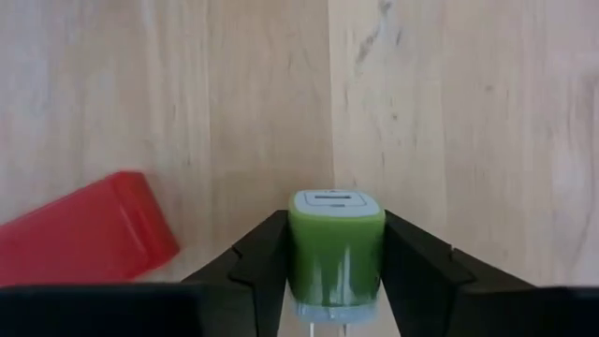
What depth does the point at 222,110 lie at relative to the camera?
0.371 ft

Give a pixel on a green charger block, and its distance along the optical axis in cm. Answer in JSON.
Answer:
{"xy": [334, 245], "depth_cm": 8.4}

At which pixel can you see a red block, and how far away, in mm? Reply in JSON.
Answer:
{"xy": [80, 238], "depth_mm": 92}

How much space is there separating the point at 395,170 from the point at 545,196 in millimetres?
66

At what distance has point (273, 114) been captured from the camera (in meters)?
0.115

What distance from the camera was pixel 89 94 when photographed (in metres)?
0.108

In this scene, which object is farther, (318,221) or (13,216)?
(13,216)

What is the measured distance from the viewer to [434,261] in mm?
66

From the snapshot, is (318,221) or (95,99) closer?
(318,221)

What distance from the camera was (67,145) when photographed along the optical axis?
0.107m

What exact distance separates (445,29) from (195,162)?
11.3cm

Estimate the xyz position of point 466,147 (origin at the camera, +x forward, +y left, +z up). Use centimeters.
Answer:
(12.2, -6.8, 0.9)

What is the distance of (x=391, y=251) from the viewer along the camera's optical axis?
0.087 meters

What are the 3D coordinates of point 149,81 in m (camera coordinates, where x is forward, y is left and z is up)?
(0.110, 0.056, 0.033)

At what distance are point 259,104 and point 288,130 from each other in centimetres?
1.5

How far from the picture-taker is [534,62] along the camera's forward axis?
0.412 ft

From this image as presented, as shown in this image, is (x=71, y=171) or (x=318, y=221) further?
(x=71, y=171)

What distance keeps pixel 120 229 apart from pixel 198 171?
0.032 meters

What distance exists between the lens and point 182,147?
0.111 m
